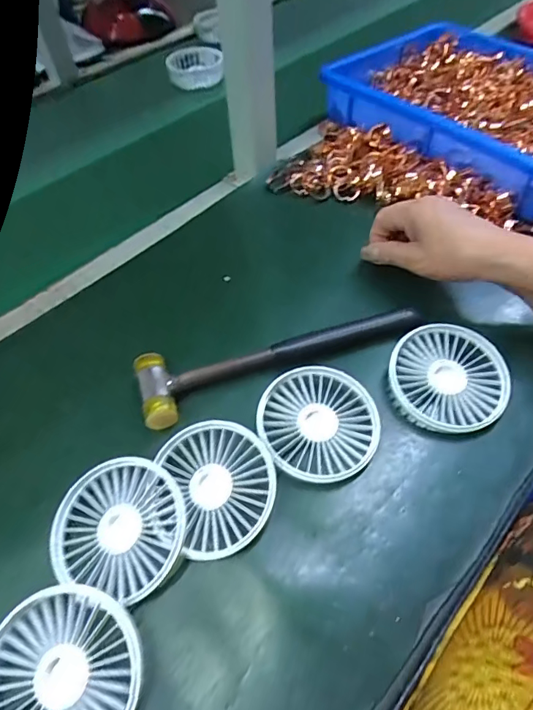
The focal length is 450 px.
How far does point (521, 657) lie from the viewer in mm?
191

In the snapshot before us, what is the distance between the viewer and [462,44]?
0.606m

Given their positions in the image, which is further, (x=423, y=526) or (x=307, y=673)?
(x=423, y=526)

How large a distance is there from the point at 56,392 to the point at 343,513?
0.791 feet

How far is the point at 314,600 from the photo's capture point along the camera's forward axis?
0.911 ft

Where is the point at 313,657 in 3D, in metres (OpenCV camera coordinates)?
(0.027, 0.173, 0.259)

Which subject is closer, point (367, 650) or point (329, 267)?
point (367, 650)

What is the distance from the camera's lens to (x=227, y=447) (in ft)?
1.053

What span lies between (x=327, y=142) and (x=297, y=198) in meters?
0.100

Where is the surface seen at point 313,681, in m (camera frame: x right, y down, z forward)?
(0.026, 0.181, 0.251)

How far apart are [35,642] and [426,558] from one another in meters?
0.239

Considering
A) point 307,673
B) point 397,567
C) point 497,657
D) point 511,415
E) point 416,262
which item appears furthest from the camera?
point 416,262

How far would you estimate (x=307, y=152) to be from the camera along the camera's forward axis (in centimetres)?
53.7

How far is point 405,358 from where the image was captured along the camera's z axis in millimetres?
361

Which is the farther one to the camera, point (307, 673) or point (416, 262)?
point (416, 262)

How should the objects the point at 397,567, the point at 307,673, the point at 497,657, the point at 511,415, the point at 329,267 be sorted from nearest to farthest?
the point at 497,657, the point at 307,673, the point at 397,567, the point at 511,415, the point at 329,267

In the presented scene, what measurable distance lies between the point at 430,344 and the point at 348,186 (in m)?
0.222

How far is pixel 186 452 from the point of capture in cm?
32.6

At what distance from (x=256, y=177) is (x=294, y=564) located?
39.9 centimetres

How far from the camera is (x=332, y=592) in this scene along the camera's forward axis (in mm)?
280

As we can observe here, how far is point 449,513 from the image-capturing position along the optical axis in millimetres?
305

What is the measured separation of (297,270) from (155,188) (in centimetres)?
30.0

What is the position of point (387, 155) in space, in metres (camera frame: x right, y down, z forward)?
(0.135, -0.222, 0.505)
